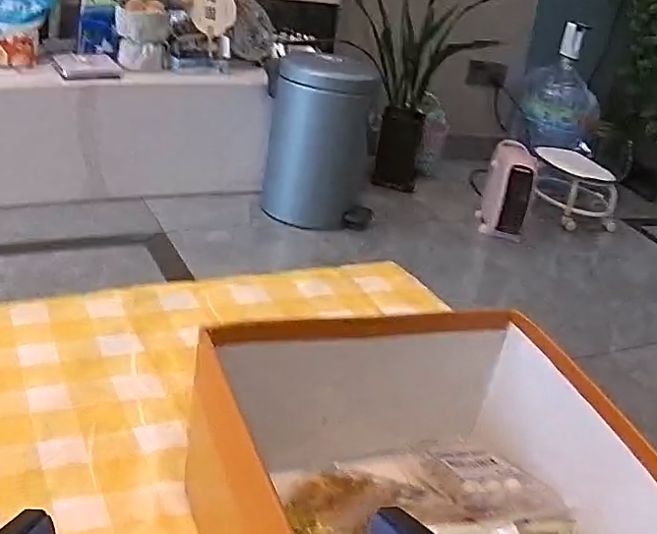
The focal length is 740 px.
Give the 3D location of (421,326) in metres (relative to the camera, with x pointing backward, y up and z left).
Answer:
(-0.440, -0.035, -0.056)

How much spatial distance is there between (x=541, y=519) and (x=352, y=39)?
1967 mm

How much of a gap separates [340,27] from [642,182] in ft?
4.584

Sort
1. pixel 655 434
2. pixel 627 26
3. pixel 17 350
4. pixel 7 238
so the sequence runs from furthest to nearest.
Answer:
pixel 627 26 → pixel 7 238 → pixel 655 434 → pixel 17 350

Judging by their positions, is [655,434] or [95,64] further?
[95,64]

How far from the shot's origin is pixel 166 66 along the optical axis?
1811 mm

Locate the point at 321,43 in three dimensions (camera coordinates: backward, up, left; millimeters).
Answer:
(-2144, 670, 9)

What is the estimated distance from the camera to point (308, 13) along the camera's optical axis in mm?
2087

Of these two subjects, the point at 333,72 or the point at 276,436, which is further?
the point at 333,72

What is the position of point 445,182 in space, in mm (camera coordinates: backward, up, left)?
(-2324, 271, -374)

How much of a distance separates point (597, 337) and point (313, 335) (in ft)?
4.510

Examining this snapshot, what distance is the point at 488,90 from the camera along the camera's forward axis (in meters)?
2.540

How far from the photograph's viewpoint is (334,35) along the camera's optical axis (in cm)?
216.1

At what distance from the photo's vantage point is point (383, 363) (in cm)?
44.0

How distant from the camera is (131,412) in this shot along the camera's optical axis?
0.469 metres

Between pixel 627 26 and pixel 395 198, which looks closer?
pixel 395 198

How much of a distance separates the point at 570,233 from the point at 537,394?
182.8 centimetres

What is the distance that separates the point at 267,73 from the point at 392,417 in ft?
4.837

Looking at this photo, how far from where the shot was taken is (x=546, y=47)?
2524 mm

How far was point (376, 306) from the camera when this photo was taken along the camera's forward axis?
65.2 cm

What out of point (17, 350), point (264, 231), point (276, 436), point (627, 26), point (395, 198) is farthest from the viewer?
point (627, 26)

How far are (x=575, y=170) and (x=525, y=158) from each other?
0.271 meters

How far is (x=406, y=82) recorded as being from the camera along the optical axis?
6.923 ft
